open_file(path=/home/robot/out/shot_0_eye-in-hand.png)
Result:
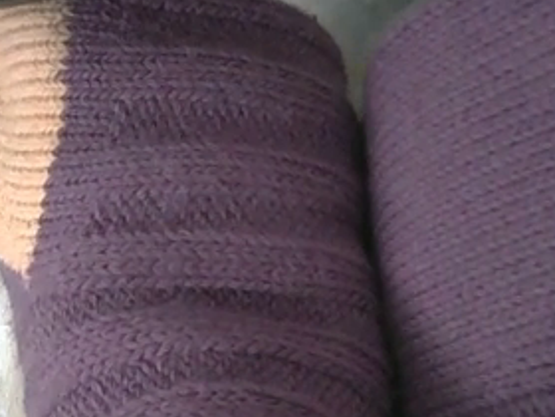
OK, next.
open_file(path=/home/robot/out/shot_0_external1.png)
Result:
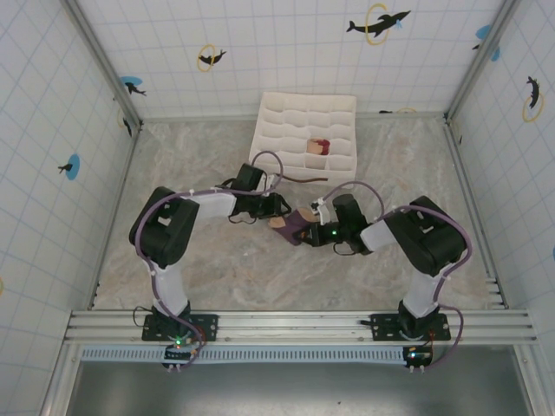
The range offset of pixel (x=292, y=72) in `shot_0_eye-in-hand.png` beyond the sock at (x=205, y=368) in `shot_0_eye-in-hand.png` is 2 centimeters.
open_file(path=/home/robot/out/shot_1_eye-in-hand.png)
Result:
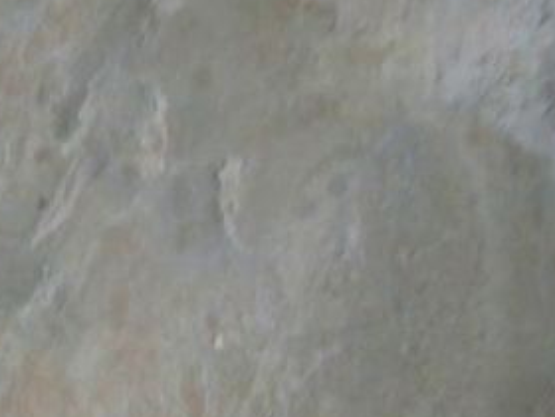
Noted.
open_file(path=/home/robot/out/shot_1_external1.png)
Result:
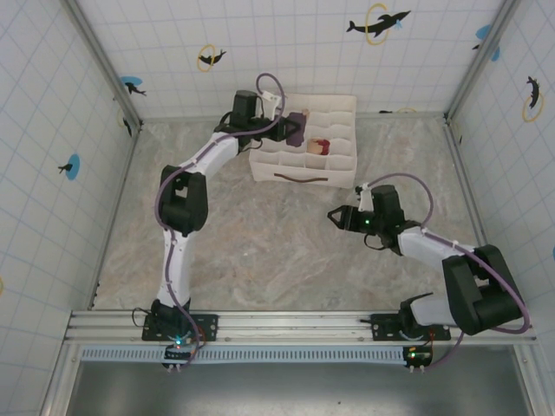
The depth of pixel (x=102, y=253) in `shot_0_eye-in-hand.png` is 8 centimeters.
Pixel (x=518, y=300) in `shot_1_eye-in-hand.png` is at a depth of 15 centimeters.
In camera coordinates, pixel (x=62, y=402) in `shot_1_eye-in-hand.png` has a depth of 22 centimeters.
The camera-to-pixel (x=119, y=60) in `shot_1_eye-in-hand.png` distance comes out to 24 centimeters.
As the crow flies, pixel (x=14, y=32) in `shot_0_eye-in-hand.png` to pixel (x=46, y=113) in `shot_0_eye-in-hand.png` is 1 centimeter.
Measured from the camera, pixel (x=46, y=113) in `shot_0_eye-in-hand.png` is 9 centimeters away.
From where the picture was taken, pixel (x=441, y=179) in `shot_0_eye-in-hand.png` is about 10 centimeters away.
